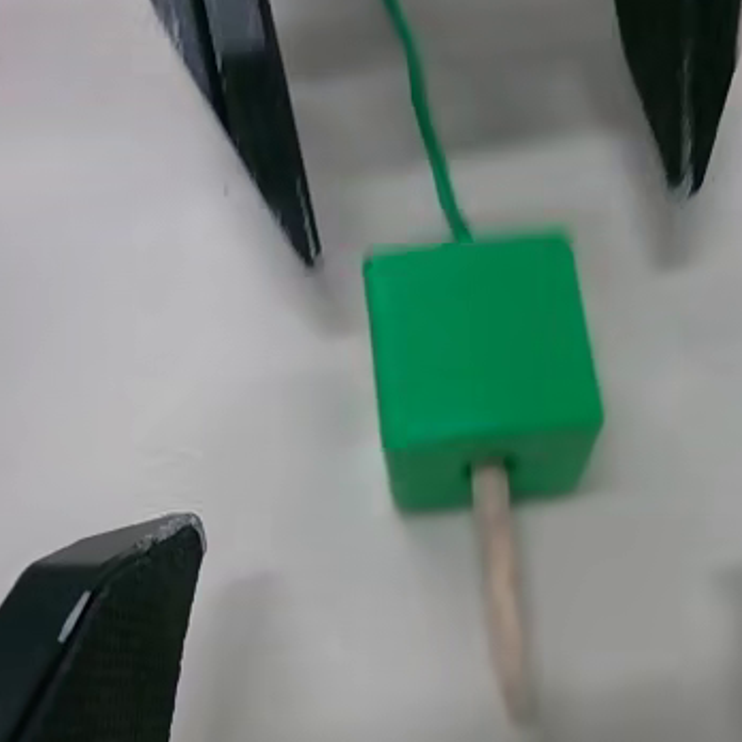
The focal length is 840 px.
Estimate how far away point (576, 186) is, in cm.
14.2
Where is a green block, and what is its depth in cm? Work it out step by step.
Location: (485, 376)
Edges: (375, 383), (591, 358)
Size in the image = sqrt((591 - 375)^2 + (383 - 358)^2) = 217 px
True size: about 2.7 cm
Depth = focal length * true size / size in the image = 840 * 2.7 / 217 = 10.5 cm
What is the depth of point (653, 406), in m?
0.126
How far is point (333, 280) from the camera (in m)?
0.139
